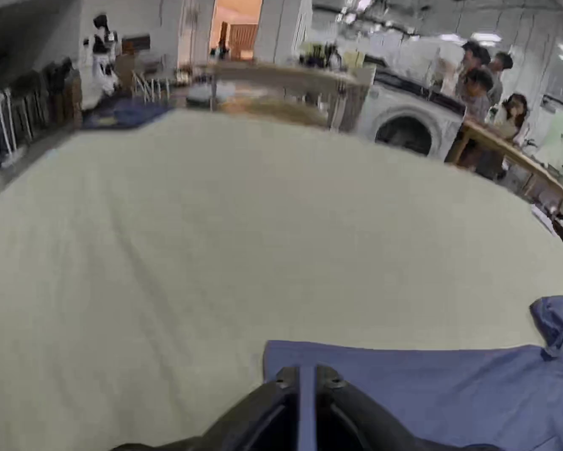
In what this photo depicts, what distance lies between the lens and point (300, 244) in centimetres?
30.0

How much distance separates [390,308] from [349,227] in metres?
0.138

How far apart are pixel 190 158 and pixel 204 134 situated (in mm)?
159

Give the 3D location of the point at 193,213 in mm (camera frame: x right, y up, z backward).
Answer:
(-121, 19, -322)

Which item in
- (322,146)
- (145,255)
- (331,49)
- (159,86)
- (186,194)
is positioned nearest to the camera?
(145,255)

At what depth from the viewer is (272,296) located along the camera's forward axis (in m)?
0.237

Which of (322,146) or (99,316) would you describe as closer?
(99,316)

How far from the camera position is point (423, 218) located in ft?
1.327

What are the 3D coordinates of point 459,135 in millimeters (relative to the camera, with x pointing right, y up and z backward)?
(1097, 613, -1191)

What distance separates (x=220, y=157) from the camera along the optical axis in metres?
0.472

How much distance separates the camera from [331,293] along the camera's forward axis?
24.8 cm

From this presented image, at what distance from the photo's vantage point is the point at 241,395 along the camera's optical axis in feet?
0.518

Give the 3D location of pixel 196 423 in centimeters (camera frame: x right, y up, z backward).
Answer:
(-7.0, -14.7, -13.5)

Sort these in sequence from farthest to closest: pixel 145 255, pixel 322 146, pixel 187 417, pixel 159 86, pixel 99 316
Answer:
pixel 159 86 → pixel 322 146 → pixel 145 255 → pixel 99 316 → pixel 187 417

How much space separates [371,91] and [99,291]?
129.7 centimetres

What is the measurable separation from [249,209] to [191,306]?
6.64 inches

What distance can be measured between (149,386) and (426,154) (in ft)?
5.078

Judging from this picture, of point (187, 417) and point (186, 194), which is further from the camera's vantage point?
point (186, 194)

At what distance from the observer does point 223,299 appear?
226mm

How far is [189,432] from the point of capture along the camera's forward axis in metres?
0.128

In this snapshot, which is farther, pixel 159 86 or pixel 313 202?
pixel 159 86

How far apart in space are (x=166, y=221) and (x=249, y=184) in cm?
15.2

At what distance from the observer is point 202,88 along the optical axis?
120.34 inches
